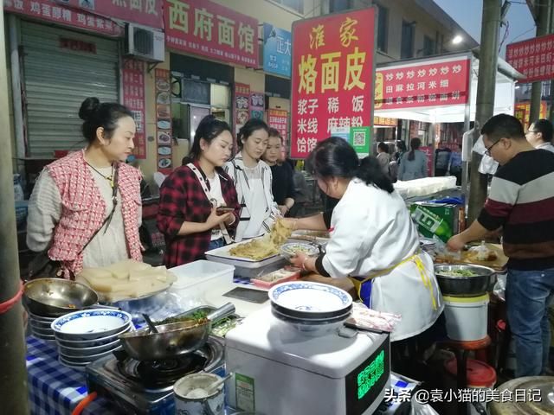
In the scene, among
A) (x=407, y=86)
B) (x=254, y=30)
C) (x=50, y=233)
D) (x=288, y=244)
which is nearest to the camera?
(x=50, y=233)

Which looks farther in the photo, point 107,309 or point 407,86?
point 407,86

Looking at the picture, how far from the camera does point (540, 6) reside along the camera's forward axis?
10.8 metres

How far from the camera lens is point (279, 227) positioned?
10.5ft

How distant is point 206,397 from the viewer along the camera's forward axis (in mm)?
1153

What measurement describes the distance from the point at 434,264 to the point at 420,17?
19.7 meters

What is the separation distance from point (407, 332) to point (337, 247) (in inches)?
24.8

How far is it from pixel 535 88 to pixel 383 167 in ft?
39.2

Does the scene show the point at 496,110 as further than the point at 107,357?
Yes

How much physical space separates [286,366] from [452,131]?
26.0 m

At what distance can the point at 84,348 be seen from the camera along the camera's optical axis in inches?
61.9

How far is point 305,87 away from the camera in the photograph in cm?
429

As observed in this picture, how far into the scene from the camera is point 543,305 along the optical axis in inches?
126

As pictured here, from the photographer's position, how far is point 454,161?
13.5m

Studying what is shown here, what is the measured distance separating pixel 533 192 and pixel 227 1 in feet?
28.7

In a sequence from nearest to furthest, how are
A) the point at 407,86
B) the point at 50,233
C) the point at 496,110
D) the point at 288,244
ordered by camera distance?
the point at 50,233, the point at 288,244, the point at 407,86, the point at 496,110

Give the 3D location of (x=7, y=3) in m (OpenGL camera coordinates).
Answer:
(-3.82, 2.90, -5.91)

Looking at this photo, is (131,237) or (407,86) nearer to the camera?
(131,237)

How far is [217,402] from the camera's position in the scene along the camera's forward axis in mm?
1196

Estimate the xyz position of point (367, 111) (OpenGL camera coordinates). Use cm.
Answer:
(83, 88, -384)

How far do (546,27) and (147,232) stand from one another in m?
11.1

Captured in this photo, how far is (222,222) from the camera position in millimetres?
3242

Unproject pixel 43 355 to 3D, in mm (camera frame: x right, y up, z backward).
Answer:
(-986, -627, -1765)
